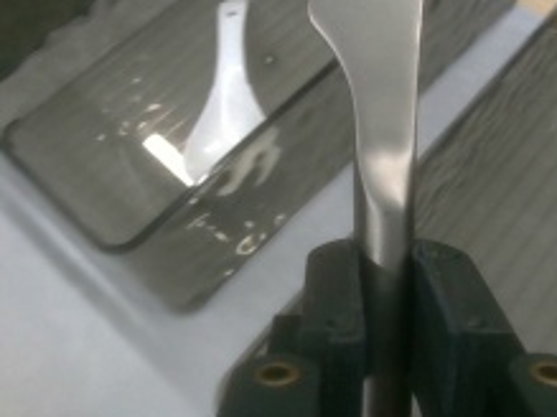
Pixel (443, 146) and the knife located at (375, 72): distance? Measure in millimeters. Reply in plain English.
The distance of pixel (443, 146) from the knife located at (375, 72) is about 105 mm.

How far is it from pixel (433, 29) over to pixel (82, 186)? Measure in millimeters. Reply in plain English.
The estimated distance from pixel (82, 186) to pixel (433, 29) is 184 mm.

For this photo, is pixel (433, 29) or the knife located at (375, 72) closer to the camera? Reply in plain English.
Comparing how far pixel (433, 29) and the knife located at (375, 72) are from the camera, the nearer is the knife located at (375, 72).

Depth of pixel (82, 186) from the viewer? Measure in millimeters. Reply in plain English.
Pixel (82, 186) lies at roughly 285 mm from the camera.

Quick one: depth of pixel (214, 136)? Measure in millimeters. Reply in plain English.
From the viewpoint of this photo, pixel (214, 136) is 274 mm away.

